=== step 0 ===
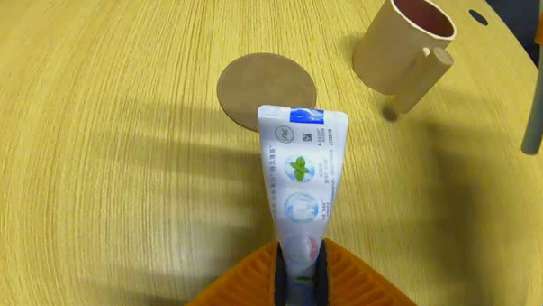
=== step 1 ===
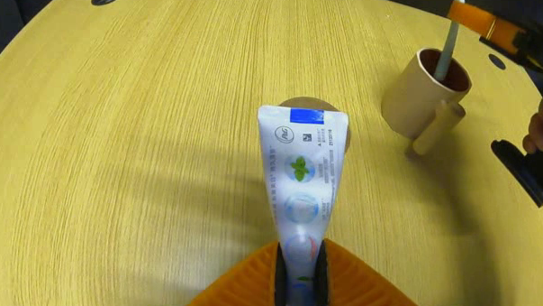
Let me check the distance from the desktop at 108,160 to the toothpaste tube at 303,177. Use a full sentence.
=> The Euclidean distance from the desktop at 108,160 to the toothpaste tube at 303,177 measures 237 mm.
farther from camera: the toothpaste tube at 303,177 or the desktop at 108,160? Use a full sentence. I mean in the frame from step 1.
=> Comparing the desktop at 108,160 and the toothpaste tube at 303,177, the more distant object is the desktop.
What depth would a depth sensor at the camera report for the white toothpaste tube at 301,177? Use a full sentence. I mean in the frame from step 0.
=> The estimated depth of the white toothpaste tube at 301,177 from the camera is 122 mm.
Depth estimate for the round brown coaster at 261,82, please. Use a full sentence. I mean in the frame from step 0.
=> In camera coordinates, the round brown coaster at 261,82 has a depth of 264 mm.
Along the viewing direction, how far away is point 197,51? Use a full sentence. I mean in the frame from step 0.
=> From the lens, point 197,51 is about 270 mm away.
